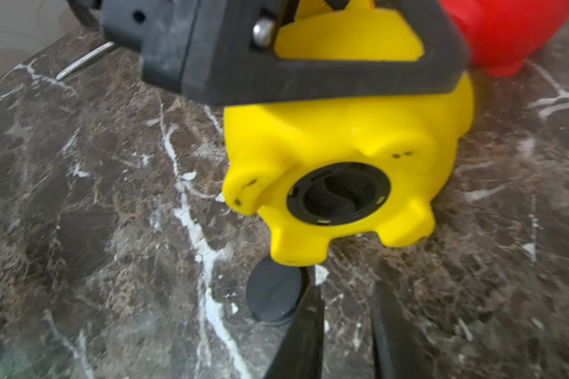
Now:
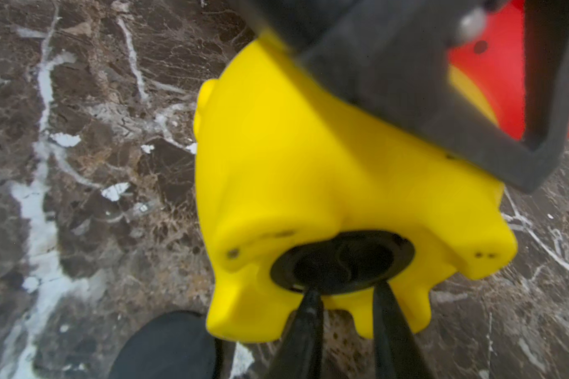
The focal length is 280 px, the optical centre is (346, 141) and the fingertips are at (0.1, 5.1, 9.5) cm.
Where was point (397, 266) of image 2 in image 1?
[382, 187]
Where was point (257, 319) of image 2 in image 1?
[304, 247]
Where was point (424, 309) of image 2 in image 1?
[420, 213]
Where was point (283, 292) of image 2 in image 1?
[314, 226]
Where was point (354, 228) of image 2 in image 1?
[312, 168]
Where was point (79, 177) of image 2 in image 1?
[202, 194]
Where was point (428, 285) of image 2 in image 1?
[416, 194]
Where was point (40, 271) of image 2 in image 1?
[200, 251]
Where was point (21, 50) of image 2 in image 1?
[152, 134]
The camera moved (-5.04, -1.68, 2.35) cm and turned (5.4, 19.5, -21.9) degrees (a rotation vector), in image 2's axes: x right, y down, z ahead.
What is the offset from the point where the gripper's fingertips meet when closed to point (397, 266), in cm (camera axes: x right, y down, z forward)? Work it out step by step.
In image 1: (382, 187)
Lens distortion: small
Corrected for the turn = (382, 187) rotated by (-5.4, -19.5, 21.9) degrees = (261, 208)
Shift in x = 261 - 397 = -136 px
Pixels from centre = 261 - 346 = -85 px
Depth = (focal length * move right - pixels from centre * move ahead) / shift = (280 * (-5.04) - (-85) * 2.35) / (-136) = (-1411.2 - (-199.75)) / (-136) = -1211.45 / (-136) = 8.9 cm
Right of the camera: about 1.6 cm
Down from the camera: about 3.7 cm
From the fingertips = (right, down, depth) - fingertips = (1.6, 3.7, 8.9) - (0.1, 5.1, 9.5) = (1.5, -1.4, -0.6) cm
If I closed now, would that point be between the fingertips? maybe
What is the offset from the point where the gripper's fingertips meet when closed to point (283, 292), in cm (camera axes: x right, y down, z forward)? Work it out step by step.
In image 1: (314, 226)
Lens distortion: small
Corrected for the turn = (314, 226) rotated by (-5.4, -19.5, 21.9) degrees = (167, 227)
Shift in x = 167 - 283 = -116 px
Pixels from centre = 167 - 346 = -179 px
Depth = (focal length * move right - pixels from centre * move ahead) / shift = (280 * (-5.04) - (-179) * 2.35) / (-116) = (-1411.2 - (-420.65)) / (-116) = -990.55 / (-116) = 8.5 cm
Right of the camera: about -1.9 cm
Down from the camera: about 4.3 cm
From the fingertips = (right, down, depth) - fingertips = (-1.9, 4.3, 8.5) - (0.1, 5.1, 9.5) = (-2.0, -0.8, -1.0) cm
If I closed now, would that point be between the fingertips? maybe
